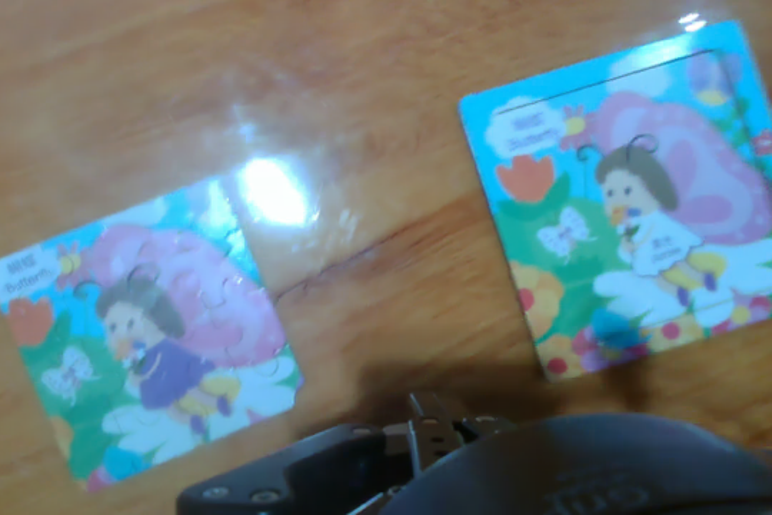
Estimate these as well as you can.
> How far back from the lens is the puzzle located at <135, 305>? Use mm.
~317mm.
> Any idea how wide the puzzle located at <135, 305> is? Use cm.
~12.0cm.
